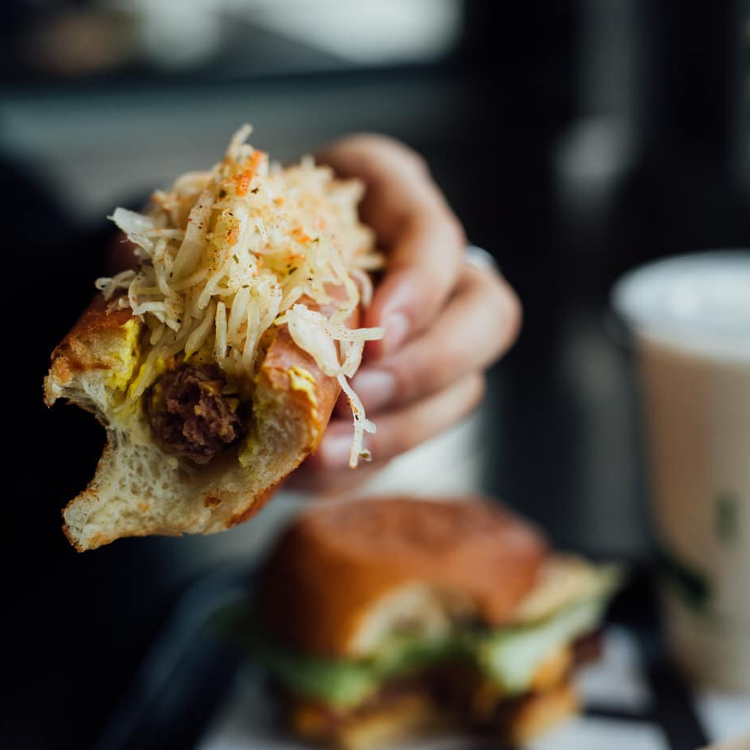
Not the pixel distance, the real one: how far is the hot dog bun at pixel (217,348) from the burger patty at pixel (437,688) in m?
distance from the hot dog bun at pixel (217,348) to the burger patty at pixel (437,688) is roughly 0.229 m
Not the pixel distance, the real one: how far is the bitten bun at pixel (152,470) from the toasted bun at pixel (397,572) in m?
distance from the bitten bun at pixel (152,470) to the toasted bun at pixel (397,572) is roughly 0.192 m
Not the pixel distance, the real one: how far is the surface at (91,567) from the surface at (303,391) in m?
distance from the surface at (91,567) to the surface at (303,391) is roughly 0.275 m
